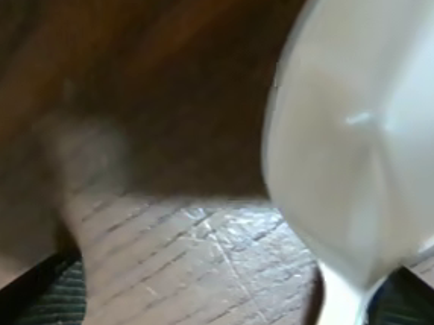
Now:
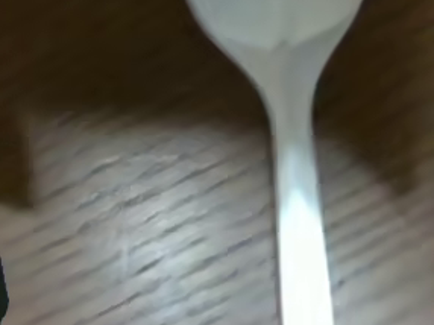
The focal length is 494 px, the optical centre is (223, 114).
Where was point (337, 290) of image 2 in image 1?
out of view
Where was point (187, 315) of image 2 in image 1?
out of view
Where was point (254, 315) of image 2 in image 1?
out of view
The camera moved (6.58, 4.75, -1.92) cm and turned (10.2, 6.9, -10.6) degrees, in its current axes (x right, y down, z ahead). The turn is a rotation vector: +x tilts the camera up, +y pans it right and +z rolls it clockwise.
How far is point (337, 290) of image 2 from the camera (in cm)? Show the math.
Match in image 1: out of view, so can't triangulate
Depth ≈ 12.1 cm
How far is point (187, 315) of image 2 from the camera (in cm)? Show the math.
Match in image 1: out of view, so can't triangulate
Depth ≈ 12.2 cm
